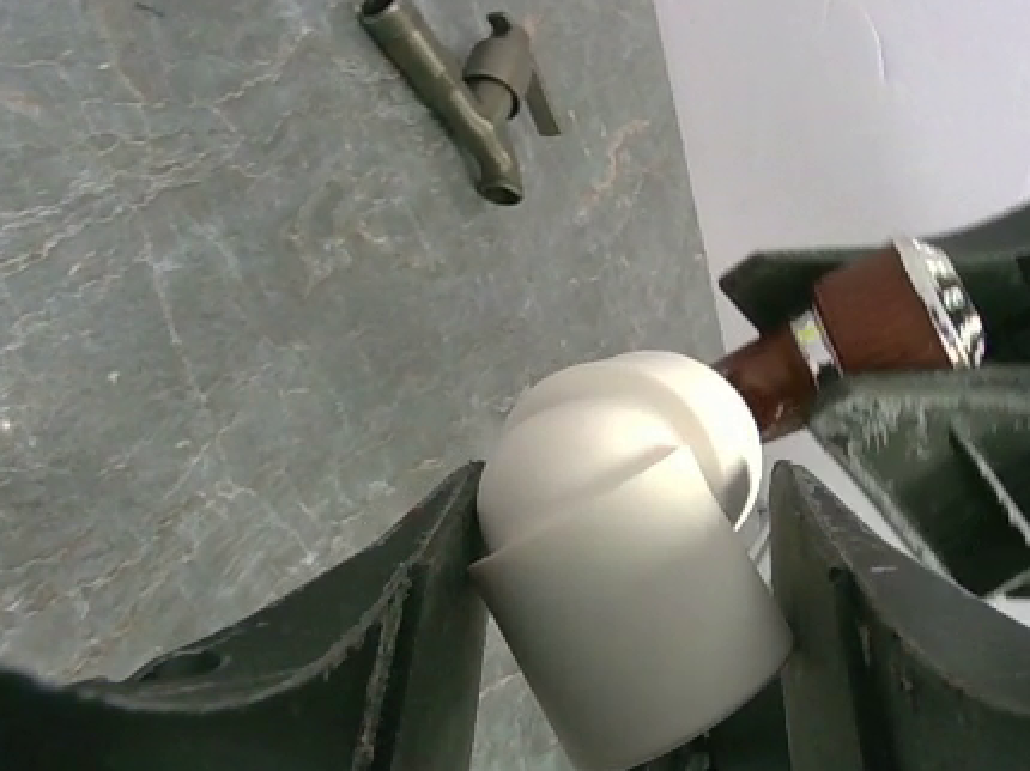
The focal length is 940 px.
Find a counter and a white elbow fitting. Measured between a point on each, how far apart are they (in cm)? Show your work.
Counter: at (154, 322), depth ≈ 24.6 cm
White elbow fitting: at (628, 573), depth ≈ 11.4 cm
Gap in the image plane ≈ 13.3 cm
Depth gap = 24.6 - 11.4 = 13.2 cm
Total distance = √(gap in the image plane² + depth gap²) = √(13.3² + 13.2²) = 18.7 cm
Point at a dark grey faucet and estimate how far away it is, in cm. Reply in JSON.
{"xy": [446, 87], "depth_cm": 38.3}
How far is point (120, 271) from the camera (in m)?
0.238
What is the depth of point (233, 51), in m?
0.291
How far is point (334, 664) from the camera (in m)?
0.075
